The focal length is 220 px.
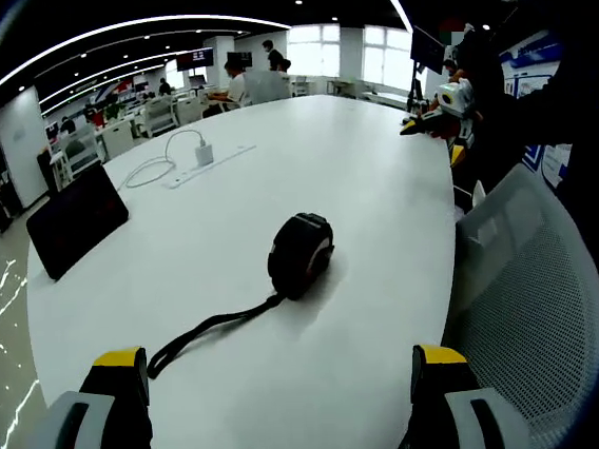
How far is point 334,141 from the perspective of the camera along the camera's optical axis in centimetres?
68.9

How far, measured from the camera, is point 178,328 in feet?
0.709

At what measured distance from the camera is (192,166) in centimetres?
55.3

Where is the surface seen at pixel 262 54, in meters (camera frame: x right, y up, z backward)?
(-0.964, 4.804, -4.893)

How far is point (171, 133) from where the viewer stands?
0.895 metres

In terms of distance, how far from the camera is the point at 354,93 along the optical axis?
148.96 inches

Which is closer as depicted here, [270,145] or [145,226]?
[145,226]

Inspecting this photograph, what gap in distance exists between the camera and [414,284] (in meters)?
0.272

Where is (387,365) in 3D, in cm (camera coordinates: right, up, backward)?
(9.6, -14.7, -19.1)

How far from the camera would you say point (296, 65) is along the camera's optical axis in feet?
16.611

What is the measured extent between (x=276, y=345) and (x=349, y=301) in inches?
3.95

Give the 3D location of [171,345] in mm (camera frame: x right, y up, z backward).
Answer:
(-140, -130, -190)

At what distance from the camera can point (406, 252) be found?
317 mm

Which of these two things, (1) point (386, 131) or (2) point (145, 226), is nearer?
(2) point (145, 226)

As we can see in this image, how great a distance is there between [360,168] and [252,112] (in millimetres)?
839

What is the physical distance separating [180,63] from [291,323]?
4444mm

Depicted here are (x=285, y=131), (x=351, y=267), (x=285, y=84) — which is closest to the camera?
(x=351, y=267)

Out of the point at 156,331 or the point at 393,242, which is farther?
the point at 393,242

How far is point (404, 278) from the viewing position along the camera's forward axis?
279mm

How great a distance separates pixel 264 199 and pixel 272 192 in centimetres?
2.9

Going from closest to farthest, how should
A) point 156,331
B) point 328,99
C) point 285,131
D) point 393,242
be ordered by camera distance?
point 156,331, point 393,242, point 285,131, point 328,99

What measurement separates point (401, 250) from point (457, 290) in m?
0.122

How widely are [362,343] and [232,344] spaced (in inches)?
5.57
